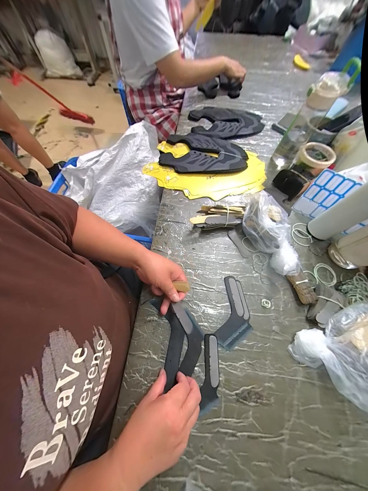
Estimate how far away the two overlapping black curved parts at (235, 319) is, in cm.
35.0
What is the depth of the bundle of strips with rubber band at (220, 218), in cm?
42.5
